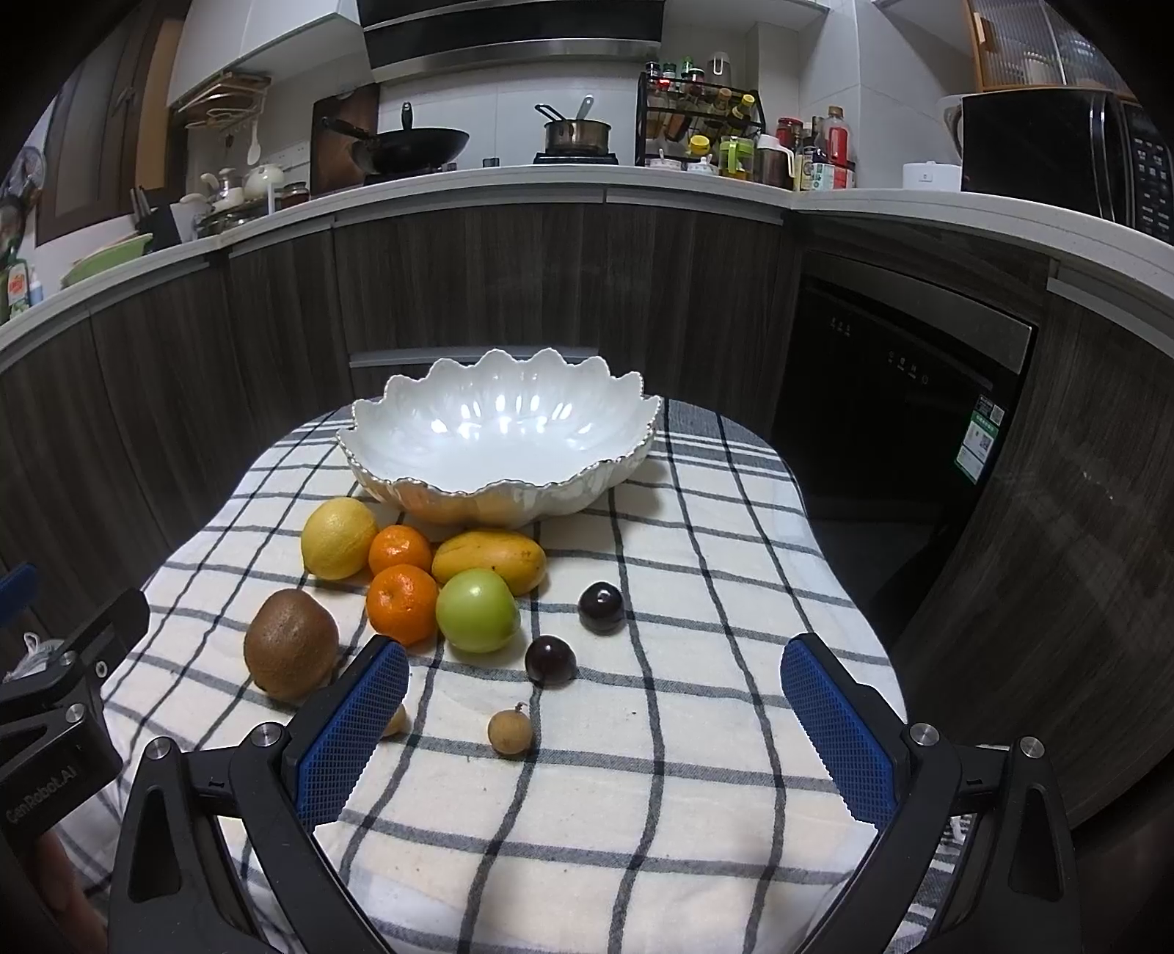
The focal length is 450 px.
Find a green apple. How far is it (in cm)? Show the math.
Pixel: (475, 604)
Opposite edges: (458, 573), (493, 651)
Size in pixels = √((493 - 458)² + (651 - 573)²) = 85 px
True size ≈ 4.8 cm
Depth = focal length · true size / size in pixels = 450 · 4.8 / 85 = 25.4 cm
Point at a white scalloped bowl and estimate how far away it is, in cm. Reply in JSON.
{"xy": [495, 442], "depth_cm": 45.3}
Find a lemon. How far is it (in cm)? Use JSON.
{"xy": [340, 531], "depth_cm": 27.0}
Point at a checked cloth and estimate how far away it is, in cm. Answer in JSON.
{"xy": [670, 813], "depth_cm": 17.4}
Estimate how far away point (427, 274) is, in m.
0.813
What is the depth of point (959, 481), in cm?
37.1
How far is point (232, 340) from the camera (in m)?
0.851
